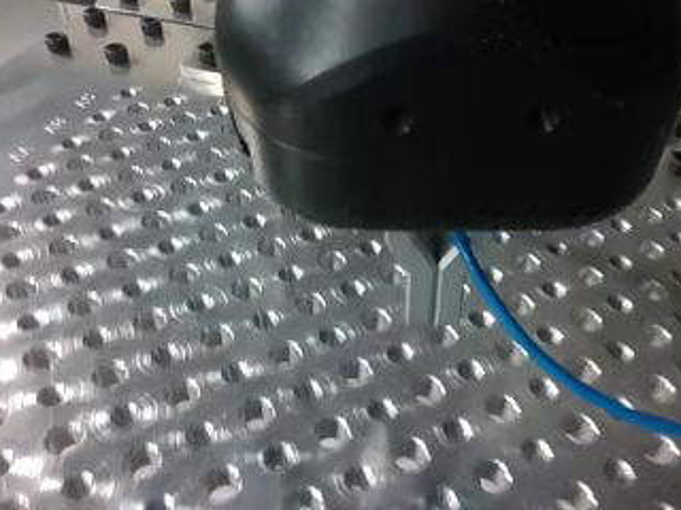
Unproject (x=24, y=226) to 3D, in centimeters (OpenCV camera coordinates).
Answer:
(-10.0, -0.9, 21.4)

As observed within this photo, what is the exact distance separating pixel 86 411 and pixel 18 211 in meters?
0.087

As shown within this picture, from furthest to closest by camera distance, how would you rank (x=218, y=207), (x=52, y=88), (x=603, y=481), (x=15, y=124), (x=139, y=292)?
(x=52, y=88) → (x=15, y=124) → (x=218, y=207) → (x=139, y=292) → (x=603, y=481)

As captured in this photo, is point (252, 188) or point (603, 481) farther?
point (252, 188)

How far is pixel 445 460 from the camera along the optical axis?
6.09 inches

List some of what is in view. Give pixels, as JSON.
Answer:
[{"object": "cable", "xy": [565, 383]}]

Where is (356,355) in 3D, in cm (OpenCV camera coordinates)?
(0.4, 2.8, 17.7)

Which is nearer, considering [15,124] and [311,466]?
[311,466]

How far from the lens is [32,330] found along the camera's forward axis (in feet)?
0.598

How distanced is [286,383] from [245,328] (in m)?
0.023

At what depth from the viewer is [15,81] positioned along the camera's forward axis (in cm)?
28.1

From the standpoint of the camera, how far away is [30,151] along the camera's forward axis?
9.61 inches

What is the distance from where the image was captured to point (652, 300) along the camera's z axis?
0.640ft

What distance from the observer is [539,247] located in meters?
0.212

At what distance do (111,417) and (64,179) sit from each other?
0.104 metres

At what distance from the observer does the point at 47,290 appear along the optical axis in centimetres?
19.3

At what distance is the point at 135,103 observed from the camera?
27.1 centimetres

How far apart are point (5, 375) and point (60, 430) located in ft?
0.081
